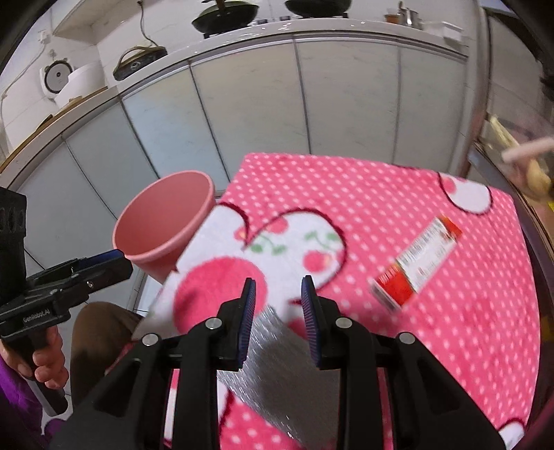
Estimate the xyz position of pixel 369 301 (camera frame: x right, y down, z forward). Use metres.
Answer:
(0.090, 0.072, 0.186)

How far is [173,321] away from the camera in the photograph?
0.653ft

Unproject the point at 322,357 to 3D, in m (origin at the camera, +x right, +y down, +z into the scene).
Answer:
(0.016, 0.046, 0.065)

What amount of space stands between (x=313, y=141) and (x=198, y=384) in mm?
900

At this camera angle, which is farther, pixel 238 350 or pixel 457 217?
pixel 457 217

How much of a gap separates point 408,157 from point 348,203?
83.0cm

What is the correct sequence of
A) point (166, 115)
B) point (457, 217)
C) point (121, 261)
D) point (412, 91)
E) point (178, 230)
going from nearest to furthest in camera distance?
point (121, 261) → point (457, 217) → point (178, 230) → point (412, 91) → point (166, 115)

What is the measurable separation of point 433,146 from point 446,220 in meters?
0.88

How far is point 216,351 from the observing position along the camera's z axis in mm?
65

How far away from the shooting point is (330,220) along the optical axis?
0.26 meters

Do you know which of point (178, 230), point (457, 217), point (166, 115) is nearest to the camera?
point (457, 217)

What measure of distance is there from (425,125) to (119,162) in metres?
1.34

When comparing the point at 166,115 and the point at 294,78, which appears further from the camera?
the point at 166,115

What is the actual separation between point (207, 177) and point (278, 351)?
31.0cm

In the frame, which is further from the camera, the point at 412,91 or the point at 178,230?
the point at 412,91

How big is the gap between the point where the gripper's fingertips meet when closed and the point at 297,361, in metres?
0.09

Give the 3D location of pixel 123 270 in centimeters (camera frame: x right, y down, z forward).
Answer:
(-12.0, 3.3, 13.2)

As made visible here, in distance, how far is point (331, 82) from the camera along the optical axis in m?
0.63

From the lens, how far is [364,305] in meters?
0.18

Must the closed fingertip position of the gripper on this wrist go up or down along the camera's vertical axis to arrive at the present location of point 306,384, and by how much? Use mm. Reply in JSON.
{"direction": "down", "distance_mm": 96}

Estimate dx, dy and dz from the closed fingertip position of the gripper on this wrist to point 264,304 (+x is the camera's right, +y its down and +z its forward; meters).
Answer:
(-0.014, 0.041, 0.075)

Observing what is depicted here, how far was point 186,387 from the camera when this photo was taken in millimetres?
45

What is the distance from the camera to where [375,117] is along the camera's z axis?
2.354 ft

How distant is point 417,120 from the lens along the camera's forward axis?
688 millimetres

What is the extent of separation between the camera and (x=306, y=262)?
22.9 centimetres

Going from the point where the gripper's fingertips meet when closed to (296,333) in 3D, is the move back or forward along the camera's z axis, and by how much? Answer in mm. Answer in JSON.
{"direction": "forward", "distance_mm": 50}
